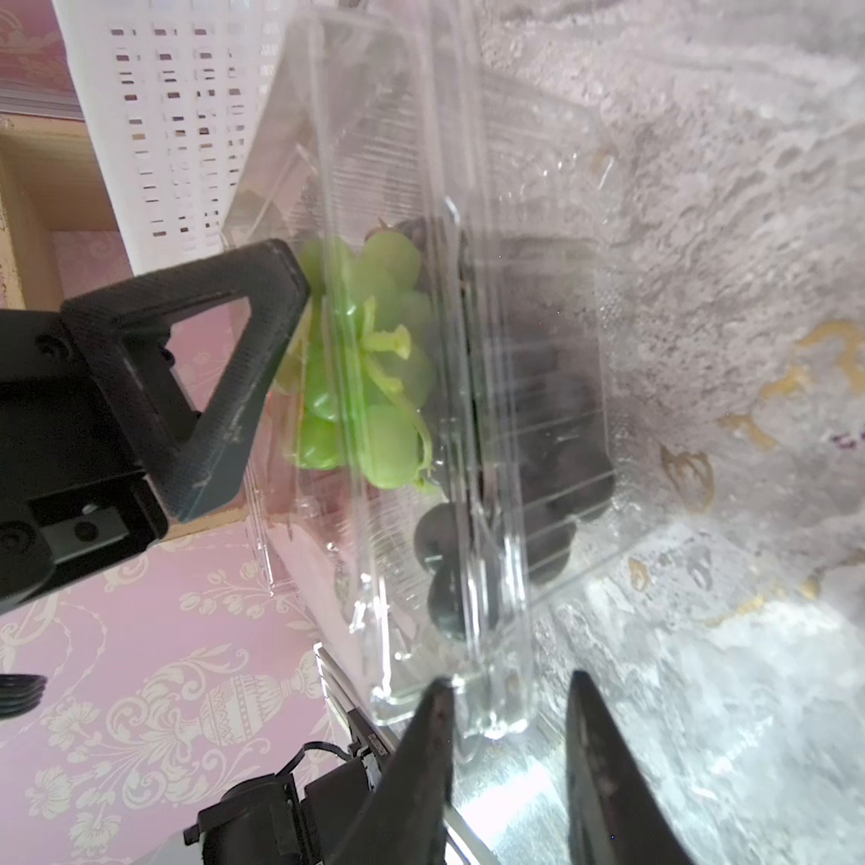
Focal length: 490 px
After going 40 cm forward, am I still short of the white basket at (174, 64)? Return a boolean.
false
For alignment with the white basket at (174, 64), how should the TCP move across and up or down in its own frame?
left 5.4 in and up 4.8 in
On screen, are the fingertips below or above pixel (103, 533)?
below
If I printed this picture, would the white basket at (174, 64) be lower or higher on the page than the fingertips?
higher
